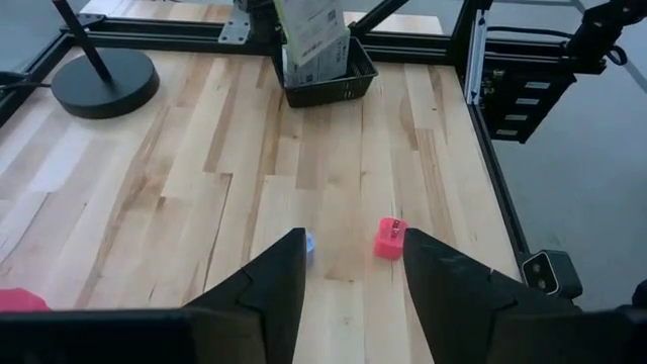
(1) I need to center on the bin at (325, 83). Shift left or right?
Solution: left
(2) How far must I push the gripper forward so the fingertips line up with the bin at (325, 83), in cm?
Solution: 42.1
(3) Homework: in the wrist camera image, how far above or below the gripper axis is the bin at (325, 83), in cm?
Solution: up by 3.1
